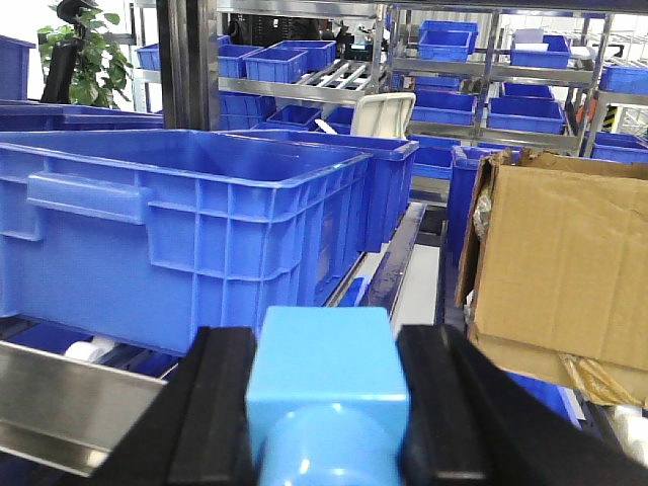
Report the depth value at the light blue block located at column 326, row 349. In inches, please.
Roughly 4.0 in
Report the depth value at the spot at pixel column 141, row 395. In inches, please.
Roughly 13.9 in
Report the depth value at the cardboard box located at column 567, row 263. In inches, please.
Roughly 17.4 in
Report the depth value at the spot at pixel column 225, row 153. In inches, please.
Roughly 31.6 in
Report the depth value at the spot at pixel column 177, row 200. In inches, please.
Roughly 15.8 in
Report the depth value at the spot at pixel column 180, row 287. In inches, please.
Roughly 16.6 in
